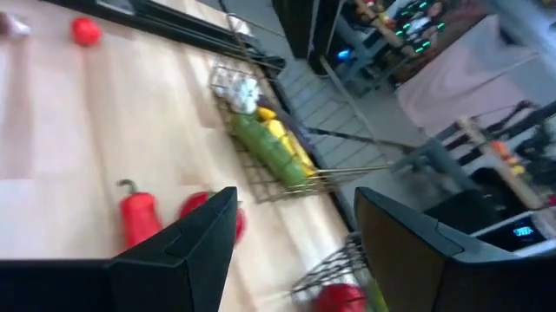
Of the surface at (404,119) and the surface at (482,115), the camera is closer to the surface at (482,115).
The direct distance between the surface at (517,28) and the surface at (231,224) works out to 465 cm.
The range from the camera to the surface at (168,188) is 33 cm.
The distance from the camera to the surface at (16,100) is 28 cm.
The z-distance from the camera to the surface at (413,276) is 7 cm.
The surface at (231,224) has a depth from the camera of 9 cm.
